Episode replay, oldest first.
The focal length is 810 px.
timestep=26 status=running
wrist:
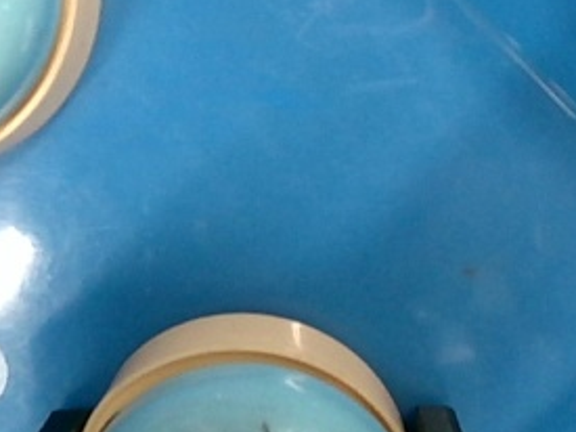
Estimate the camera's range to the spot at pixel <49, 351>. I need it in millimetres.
159

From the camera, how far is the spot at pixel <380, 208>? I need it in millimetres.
153

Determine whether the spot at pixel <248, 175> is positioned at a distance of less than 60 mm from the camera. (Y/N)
N.

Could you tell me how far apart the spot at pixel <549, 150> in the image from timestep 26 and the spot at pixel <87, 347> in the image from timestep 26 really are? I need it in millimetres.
95

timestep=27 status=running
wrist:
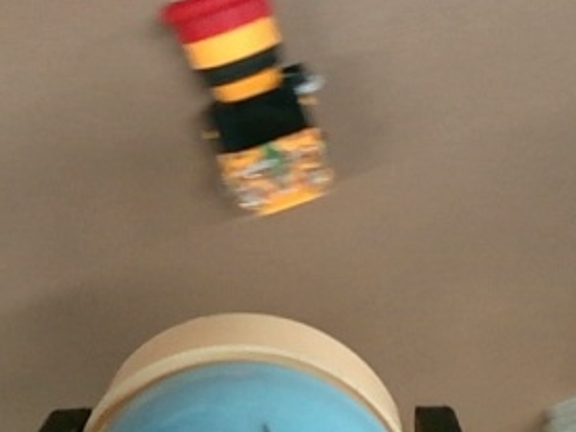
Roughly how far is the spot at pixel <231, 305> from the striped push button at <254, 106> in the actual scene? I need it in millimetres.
83

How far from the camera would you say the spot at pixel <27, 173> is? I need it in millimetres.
296

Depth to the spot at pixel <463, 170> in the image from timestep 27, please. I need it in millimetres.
299

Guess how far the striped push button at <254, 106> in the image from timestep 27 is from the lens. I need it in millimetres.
265

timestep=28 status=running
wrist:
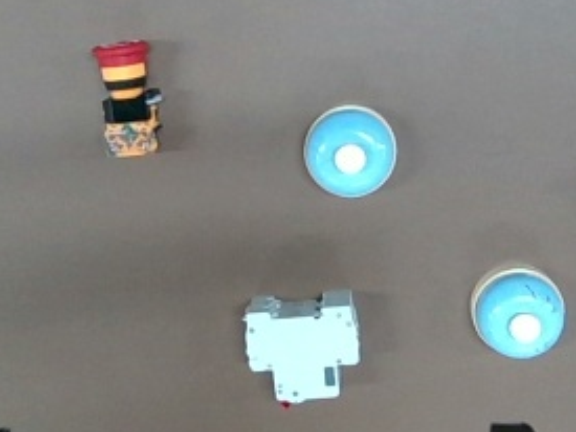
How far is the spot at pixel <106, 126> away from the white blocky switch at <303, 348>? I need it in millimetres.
210

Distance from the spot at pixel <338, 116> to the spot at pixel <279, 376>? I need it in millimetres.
186

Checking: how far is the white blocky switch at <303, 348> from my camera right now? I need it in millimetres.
571

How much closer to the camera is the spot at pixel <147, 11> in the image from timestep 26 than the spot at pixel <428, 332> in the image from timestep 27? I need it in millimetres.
167

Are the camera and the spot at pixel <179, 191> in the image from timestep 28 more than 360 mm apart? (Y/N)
Y.

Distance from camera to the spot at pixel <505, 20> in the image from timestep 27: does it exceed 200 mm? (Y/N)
Y.

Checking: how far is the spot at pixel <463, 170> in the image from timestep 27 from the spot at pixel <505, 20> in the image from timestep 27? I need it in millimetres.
57

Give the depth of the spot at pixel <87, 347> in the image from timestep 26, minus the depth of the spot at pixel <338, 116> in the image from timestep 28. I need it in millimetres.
-385

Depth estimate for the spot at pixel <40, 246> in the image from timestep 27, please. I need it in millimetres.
303

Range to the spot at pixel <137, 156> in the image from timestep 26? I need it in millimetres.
152

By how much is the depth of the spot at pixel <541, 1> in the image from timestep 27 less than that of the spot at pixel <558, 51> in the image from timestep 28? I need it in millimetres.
256

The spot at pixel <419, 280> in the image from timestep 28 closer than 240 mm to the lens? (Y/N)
N.

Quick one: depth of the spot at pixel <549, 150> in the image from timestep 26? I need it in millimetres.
149

